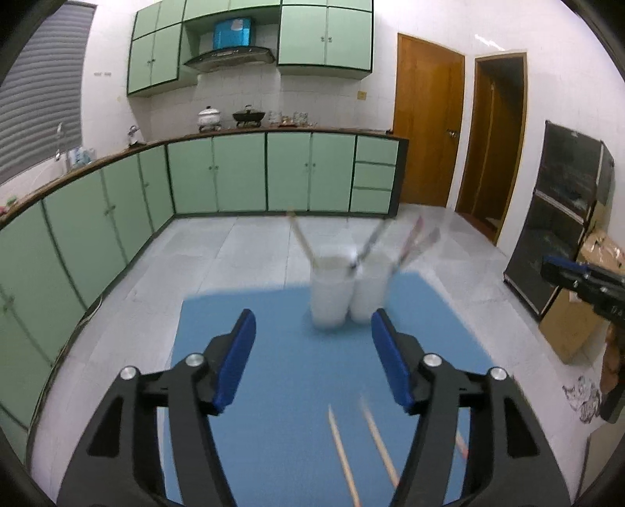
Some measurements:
Input: Looking from the camera, how much further away is the spot at column 213, row 72 than the table at column 277, row 338? Give it in centimetres.
Output: 139
Input: Depth reading at the spot at column 474, row 108? Give it in centimetres.
Output: 193
Input: Next: depth of the spot at column 266, row 146 minus depth of the spot at column 491, row 366. Give it in centimetres.
Output: 148
Input: If I'm looking through this camera, how far away is the spot at column 466, row 233? Give it in centimetres.
Output: 211
Input: the camera and the spot at column 438, row 122 more than 90 cm apart?
Output: yep
Input: How far does the camera sit from the spot at column 399, row 128? Give it in centimetres.
Output: 226
Input: Measure the table at column 277, row 338 to the spot at column 491, row 366, straight line. Give it in centimetres.
Output: 43
